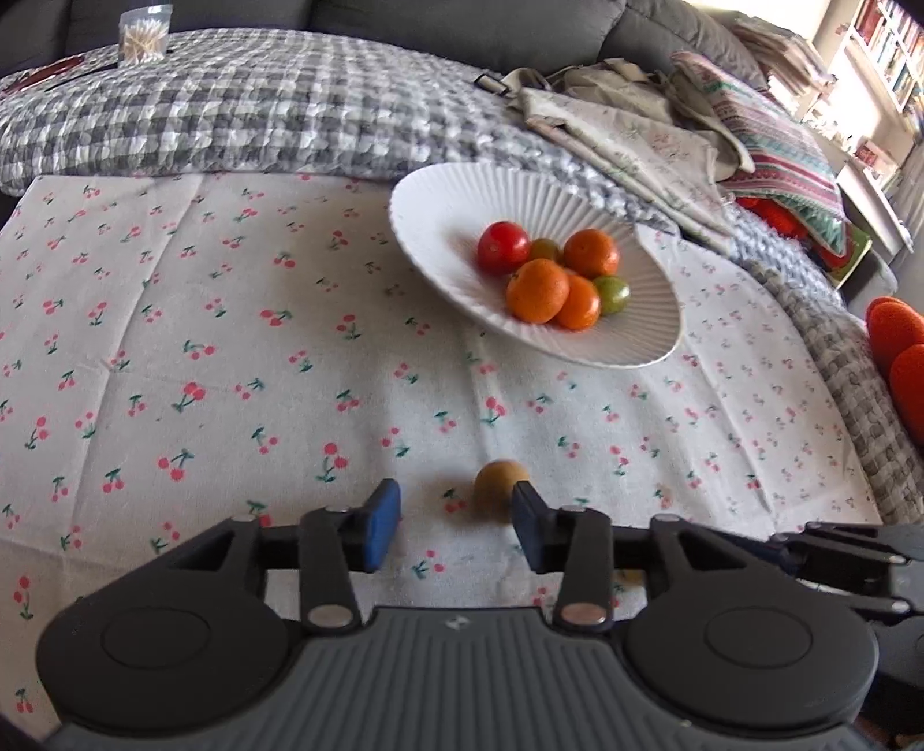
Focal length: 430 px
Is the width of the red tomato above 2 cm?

Yes

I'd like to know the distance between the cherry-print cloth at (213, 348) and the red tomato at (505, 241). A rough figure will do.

19 cm

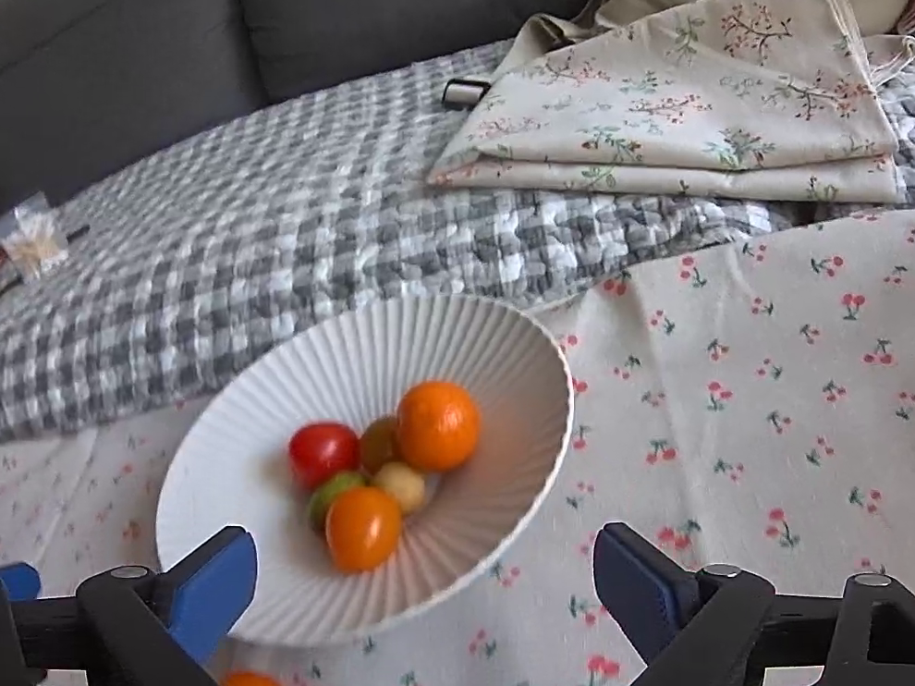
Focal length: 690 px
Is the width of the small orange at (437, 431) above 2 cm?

Yes

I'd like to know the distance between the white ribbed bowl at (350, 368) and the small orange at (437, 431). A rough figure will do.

11 cm

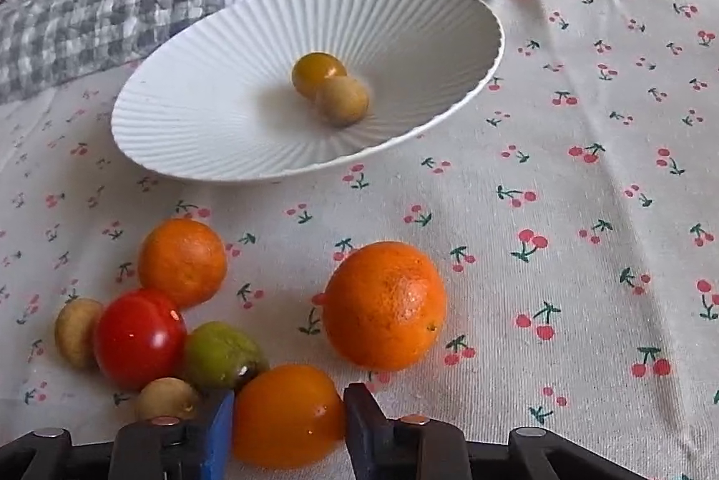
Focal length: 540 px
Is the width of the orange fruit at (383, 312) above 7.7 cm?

No

